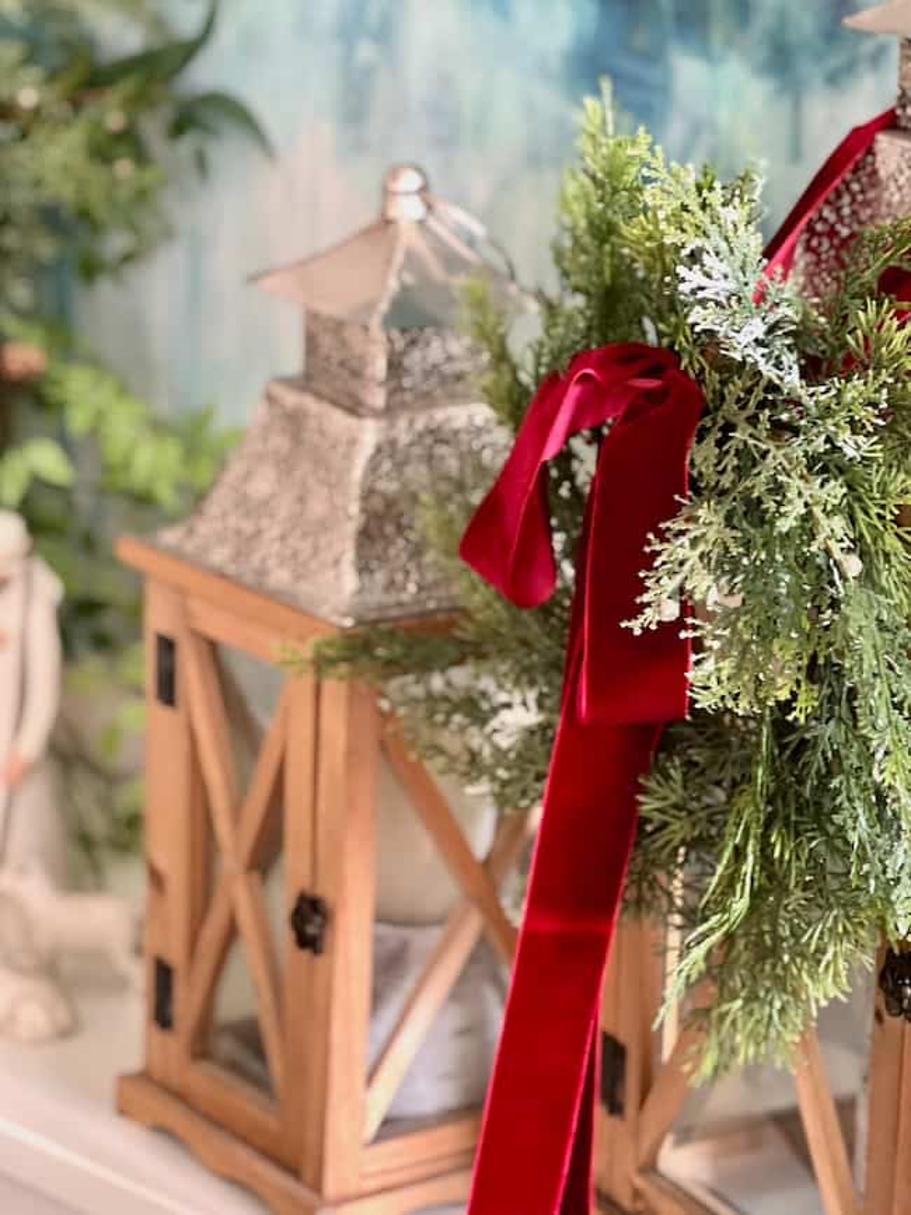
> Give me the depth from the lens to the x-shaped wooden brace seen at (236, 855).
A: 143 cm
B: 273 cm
A: 143 cm
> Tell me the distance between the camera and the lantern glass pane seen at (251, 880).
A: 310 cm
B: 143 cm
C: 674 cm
B: 143 cm
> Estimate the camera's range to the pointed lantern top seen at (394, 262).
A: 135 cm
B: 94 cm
A: 135 cm
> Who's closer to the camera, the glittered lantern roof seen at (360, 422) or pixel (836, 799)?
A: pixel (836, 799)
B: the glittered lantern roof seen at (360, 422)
A: pixel (836, 799)
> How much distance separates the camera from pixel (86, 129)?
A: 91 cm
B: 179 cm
B: 179 cm
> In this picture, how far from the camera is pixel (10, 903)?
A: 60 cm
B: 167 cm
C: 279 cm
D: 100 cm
B: 167 cm
